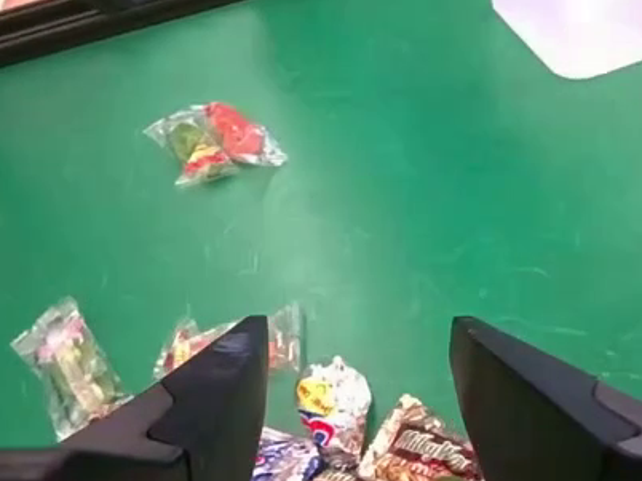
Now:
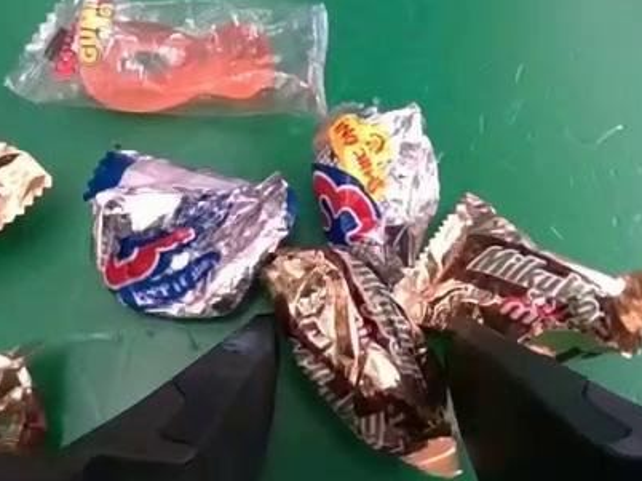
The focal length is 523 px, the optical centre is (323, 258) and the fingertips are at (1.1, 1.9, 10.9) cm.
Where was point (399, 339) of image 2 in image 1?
out of view
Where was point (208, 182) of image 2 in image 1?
[272, 433]
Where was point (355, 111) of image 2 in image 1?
[309, 372]
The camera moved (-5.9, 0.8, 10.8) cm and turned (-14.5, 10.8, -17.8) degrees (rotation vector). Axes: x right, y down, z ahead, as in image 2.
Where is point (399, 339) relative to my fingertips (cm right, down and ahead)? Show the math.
Same point in image 1: out of view, so can't triangulate
Depth by eye ≈ 9.5 cm
Right of the camera = (x − centre x) × depth ÷ focal length = (399 − 323) × 9.5 ÷ 523 = 1.4 cm
Down from the camera = (y − centre y) × depth ÷ focal length = (339 − 258) × 9.5 ÷ 523 = 1.5 cm
Offset = (right, down, depth) − fingertips = (1.4, 1.5, 9.5) − (1.1, 1.9, 10.9) = (0.3, -0.4, -1.4) cm
Between the fingers? yes
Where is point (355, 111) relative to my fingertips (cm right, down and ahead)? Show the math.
Same point in image 1: (309, 372)
Lens distortion: small
Corrected for the turn = (309, 372) rotated by (14.5, -10.8, 17.8) degrees = (197, 216)
Shift in x = 197 − 355 = -158 px
Pixels from centre = 197 − 323 = -126 px
Depth = (focal length × move right − pixels from centre × move ahead) ÷ shift = (523 × (-5.9) − (-126) × 10.8) ÷ (-158) = (-3085.7 − (-1360.8)) ÷ (-158) = -1724.9 ÷ (-158) = 10.9 cm
Right of the camera = (x − centre x) × depth ÷ focal length = (355 − 323) × 10.9 ÷ 523 = 0.7 cm
Down from the camera = (y − centre y) × depth ÷ focal length = (111 − 258) × 10.9 ÷ 523 = -3.1 cm
Offset = (right, down, depth) − fingertips = (0.7, -3.1, 10.9) − (1.1, 1.9, 10.9) = (-0.4, -5.0, 0.0) cm
Between the fingers? no
